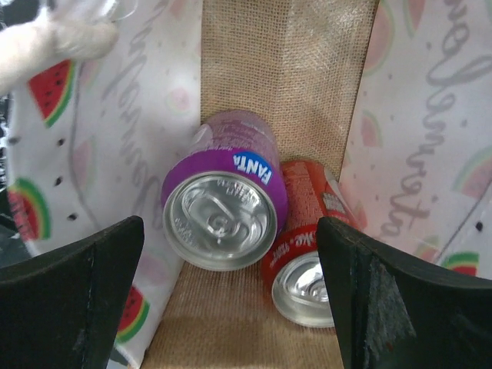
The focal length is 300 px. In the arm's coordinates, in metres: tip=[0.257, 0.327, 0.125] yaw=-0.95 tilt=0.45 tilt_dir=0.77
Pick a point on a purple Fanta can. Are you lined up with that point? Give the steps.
Purple Fanta can: at (224, 197)
Where the gripper would land: (230, 221)
Error right in the image ≈ -0.001 m
Error up in the image ≈ 0.016 m
Image right, in the arm's axes = (cos(yaw), sin(yaw)) = (cos(-0.95), sin(-0.95)) = (0.582, -0.813)
Image up, in the arm's axes = (-sin(yaw), cos(yaw)) = (0.813, 0.582)
Move = error right * image right + error up * image up = -0.001 * (0.582, -0.813) + 0.016 * (0.813, 0.582) = (0.012, 0.010) m
New position = tip + move = (0.257, 0.327) + (0.012, 0.010) = (0.269, 0.337) m
Distance to move = sqrt(0.012^2 + 0.010^2) = 0.016 m
Lined up (within 0.02 m)? 0.016 < 0.02, so yes
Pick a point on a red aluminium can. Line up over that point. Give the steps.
Red aluminium can: at (290, 268)
Where the gripper would land: (230, 221)
Error right in the image ≈ 0.031 m
Error up in the image ≈ -0.023 m
Image right, in the arm's axes = (cos(yaw), sin(yaw)) = (cos(-0.95), sin(-0.95)) = (0.582, -0.813)
Image up, in the arm's axes = (-sin(yaw), cos(yaw)) = (0.813, 0.582)
Move = error right * image right + error up * image up = 0.031 * (0.582, -0.813) + (-0.023) * (0.813, 0.582) = (-0.001, -0.039) m
New position = tip + move = (0.257, 0.327) + (-0.001, -0.039) = (0.256, 0.288) m
Distance to move = sqrt((-0.001)^2 + (-0.039)^2) = 0.039 m
Lined up to begin with (within 0.02 m)? 0.039 >= 0.02, so no
